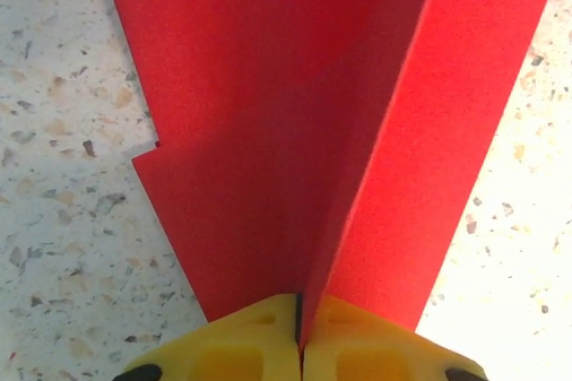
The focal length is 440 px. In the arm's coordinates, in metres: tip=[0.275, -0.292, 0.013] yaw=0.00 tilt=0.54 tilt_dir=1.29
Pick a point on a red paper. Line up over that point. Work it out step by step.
Red paper: at (330, 39)
Going straight down, the gripper lands at: (299, 314)
Offset right in the picture ≈ 0.006 m
Offset up in the picture ≈ 0.061 m
Picture right, in the arm's axes = (cos(yaw), sin(yaw)) = (cos(0.00), sin(0.00)) = (1.000, 0.000)
Picture up, in the arm's axes = (-sin(yaw), cos(yaw)) = (0.000, 1.000)
Move = offset right · picture right + offset up · picture up = 0.006 · (1.000, 0.000) + 0.061 · (0.000, 1.000) = (0.006, 0.061) m
Goal = tip + move = (0.275, -0.292) + (0.006, 0.061) = (0.281, -0.231) m
Distance to move = √(0.006² + 0.061²) = 0.061 m
Already lined up (within 0.02 m)? 0.061 ≥ 0.02, so no
